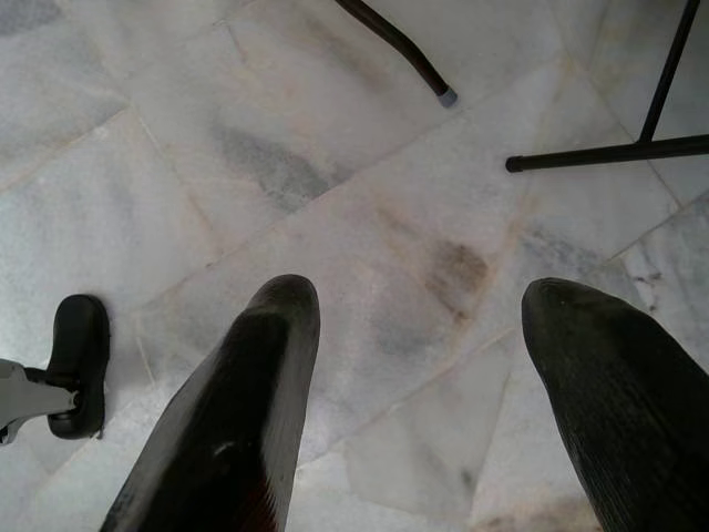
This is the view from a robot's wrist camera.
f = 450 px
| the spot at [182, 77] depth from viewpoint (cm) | 69.3 |
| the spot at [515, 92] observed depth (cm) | 71.7 |
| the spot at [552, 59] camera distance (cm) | 72.9 |
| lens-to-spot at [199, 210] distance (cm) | 67.1 |
